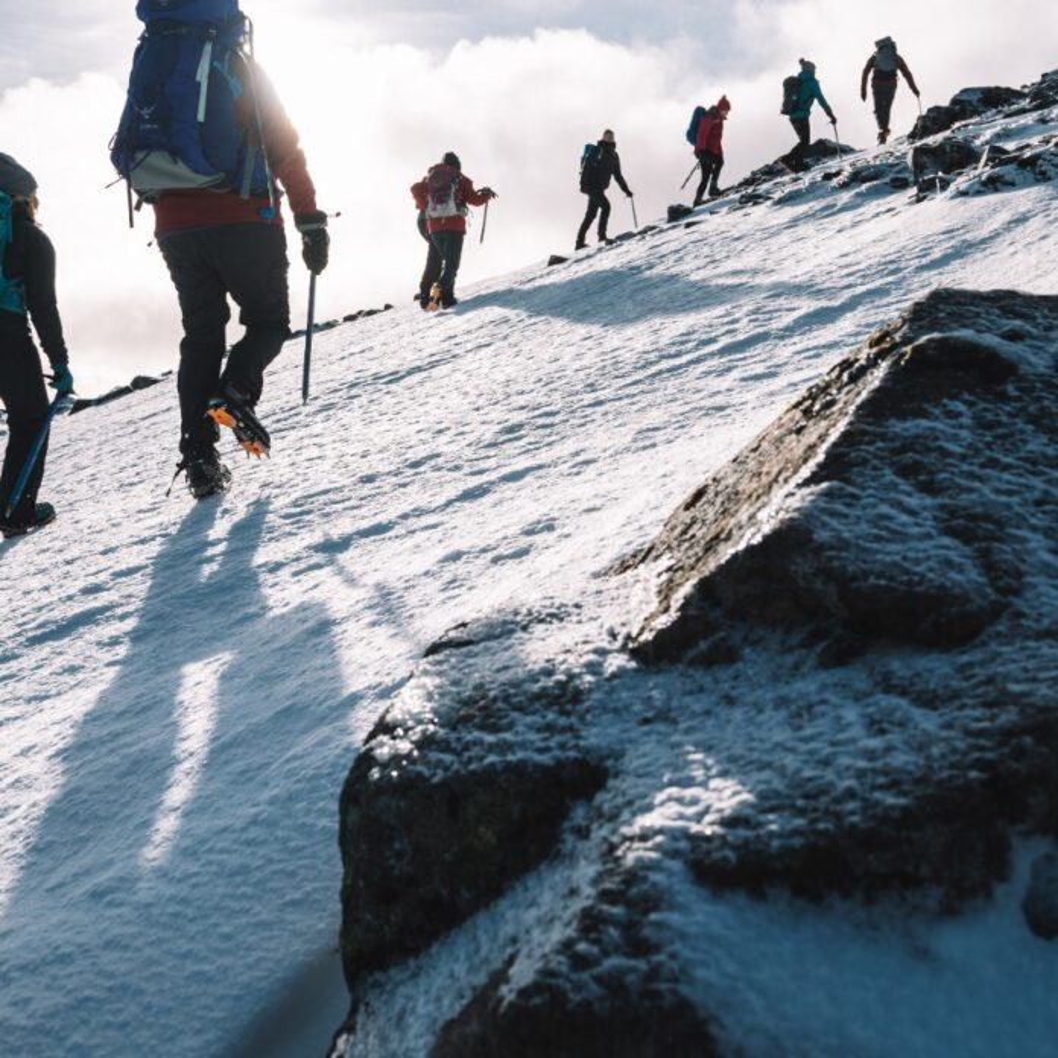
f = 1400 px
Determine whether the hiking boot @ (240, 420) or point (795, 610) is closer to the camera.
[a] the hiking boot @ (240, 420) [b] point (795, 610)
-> b
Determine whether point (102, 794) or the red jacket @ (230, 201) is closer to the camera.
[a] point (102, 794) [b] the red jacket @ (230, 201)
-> a
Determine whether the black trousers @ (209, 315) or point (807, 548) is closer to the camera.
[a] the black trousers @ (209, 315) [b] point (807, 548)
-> b
